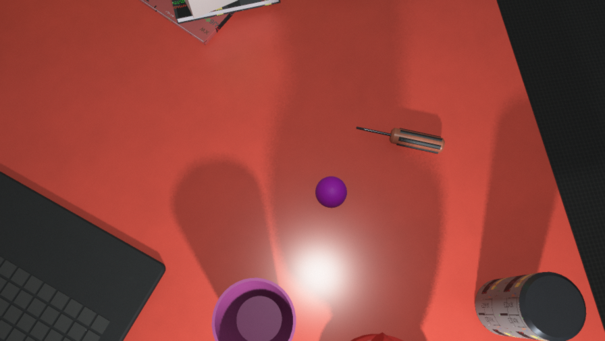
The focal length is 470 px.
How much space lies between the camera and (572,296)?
45.5cm

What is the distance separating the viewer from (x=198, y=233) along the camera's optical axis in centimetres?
58.5

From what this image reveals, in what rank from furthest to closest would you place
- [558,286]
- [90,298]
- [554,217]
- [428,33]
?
1. [428,33]
2. [554,217]
3. [90,298]
4. [558,286]

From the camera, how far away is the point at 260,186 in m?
0.605

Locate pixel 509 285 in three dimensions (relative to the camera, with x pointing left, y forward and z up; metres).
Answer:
(-0.219, 0.492, -0.122)

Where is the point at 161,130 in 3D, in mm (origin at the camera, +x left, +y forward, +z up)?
(189, 623, 54)

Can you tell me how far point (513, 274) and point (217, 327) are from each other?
36.8 centimetres

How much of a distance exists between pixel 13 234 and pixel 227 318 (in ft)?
0.940

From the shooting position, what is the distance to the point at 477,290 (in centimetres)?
57.4

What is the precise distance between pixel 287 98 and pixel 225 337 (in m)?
0.320

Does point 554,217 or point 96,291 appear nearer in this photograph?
point 96,291

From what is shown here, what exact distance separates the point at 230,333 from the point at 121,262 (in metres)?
0.162

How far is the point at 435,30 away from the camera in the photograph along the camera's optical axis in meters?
0.679

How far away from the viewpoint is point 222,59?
0.656 metres

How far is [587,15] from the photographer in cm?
144.8

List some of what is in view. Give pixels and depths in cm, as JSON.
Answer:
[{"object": "can", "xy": [532, 306], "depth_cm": 45.2}, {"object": "screwdriver", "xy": [412, 139], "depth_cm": 60.6}, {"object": "cup", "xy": [254, 312], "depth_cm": 55.6}, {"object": "ball", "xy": [331, 191], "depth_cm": 56.5}]

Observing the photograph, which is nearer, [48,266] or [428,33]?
[48,266]

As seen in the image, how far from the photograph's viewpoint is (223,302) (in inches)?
19.14
